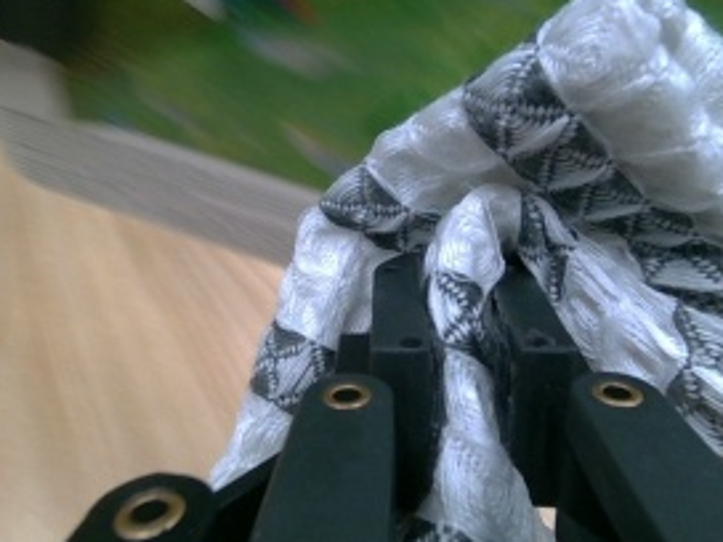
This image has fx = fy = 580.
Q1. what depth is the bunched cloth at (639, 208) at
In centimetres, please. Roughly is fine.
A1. 9 centimetres

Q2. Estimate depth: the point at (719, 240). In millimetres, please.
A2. 89 millimetres

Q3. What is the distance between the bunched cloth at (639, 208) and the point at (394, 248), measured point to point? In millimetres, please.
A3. 43 millimetres

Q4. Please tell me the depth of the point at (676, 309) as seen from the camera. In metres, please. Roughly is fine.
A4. 0.09 metres

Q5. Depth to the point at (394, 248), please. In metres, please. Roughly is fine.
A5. 0.11 metres

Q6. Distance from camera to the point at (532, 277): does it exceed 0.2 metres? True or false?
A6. false

